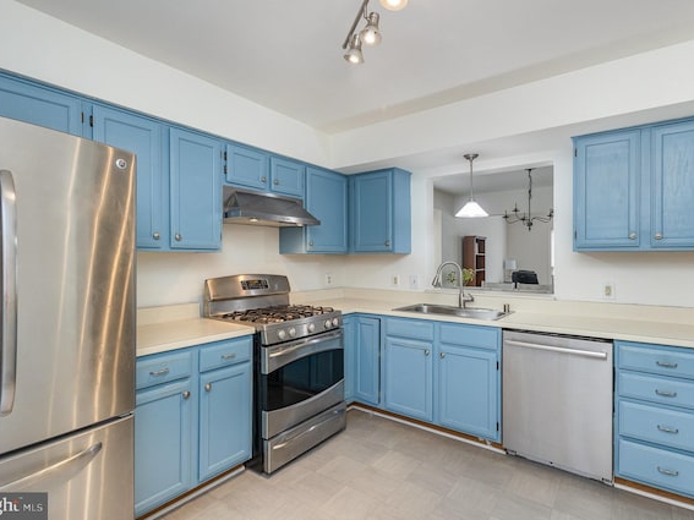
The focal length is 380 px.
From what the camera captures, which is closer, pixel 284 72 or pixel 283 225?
pixel 284 72

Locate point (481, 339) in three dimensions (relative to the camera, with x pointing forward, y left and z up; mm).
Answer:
(2623, -935, -551)

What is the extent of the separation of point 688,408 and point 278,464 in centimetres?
231

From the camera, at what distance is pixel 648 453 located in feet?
6.73

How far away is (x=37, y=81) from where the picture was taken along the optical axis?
1.82m

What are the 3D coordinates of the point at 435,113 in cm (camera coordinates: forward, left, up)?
(292, -68, 113)

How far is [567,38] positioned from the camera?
198cm

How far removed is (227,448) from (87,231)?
1472mm

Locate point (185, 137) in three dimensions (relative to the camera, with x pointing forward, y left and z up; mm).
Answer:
(2425, 1015, 771)

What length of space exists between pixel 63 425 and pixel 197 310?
4.54 feet

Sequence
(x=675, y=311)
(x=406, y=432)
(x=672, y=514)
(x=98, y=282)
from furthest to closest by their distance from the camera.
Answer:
1. (x=406, y=432)
2. (x=675, y=311)
3. (x=672, y=514)
4. (x=98, y=282)

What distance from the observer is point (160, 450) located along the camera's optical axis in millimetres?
1952

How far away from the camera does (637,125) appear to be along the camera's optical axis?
2319mm

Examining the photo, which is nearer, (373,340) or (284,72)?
(284,72)

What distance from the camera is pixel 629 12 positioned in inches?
69.5

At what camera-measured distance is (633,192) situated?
7.67 ft

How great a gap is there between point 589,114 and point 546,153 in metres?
0.67

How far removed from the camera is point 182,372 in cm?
204

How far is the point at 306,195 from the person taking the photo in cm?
331

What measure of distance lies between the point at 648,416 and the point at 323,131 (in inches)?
123

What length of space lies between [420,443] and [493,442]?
510 mm

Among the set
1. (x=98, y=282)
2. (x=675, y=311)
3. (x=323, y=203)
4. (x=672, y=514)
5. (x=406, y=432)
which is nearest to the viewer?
(x=98, y=282)

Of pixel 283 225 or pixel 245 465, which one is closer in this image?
pixel 245 465
